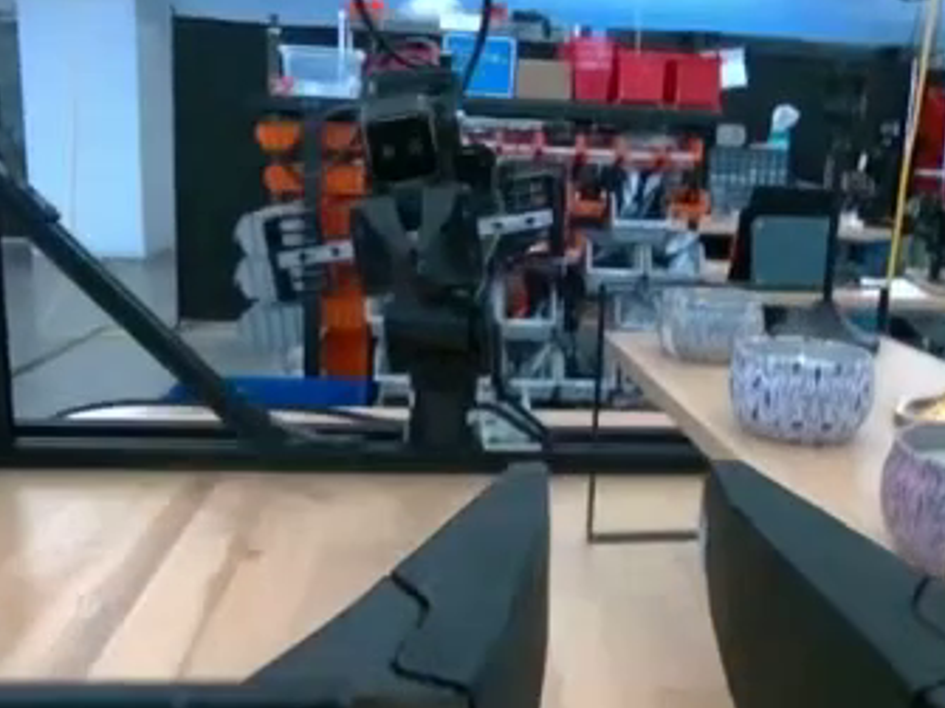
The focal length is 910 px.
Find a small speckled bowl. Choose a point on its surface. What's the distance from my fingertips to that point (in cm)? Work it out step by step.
Where the fingertips would meet: pixel (623, 496), depth ≈ 10.9 cm
Small speckled bowl: pixel (709, 317), depth ≈ 51.4 cm
Forward = object depth - fingertip depth = 51.4 - 10.9 = 40.5 cm
Right of the fingertips ≈ 8.8 cm
Down from the fingertips ≈ -3.2 cm
Straight-line distance = √(forward² + right² + down²) = √(40.5² + 8.8² + (-3.2)²) = 41.6 cm
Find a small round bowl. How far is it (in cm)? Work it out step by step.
Position in the image: (802, 379)
Edge pixels: (732, 390), (873, 390)
Size in the image = 873 - 732 = 141 px
Physical size ≈ 5.8 cm
Depth = focal length × physical size / size in the image = 910 × 5.8 / 141 = 37.4 cm
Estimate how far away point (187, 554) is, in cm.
58.7
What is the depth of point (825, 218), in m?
2.32
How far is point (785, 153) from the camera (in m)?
4.80
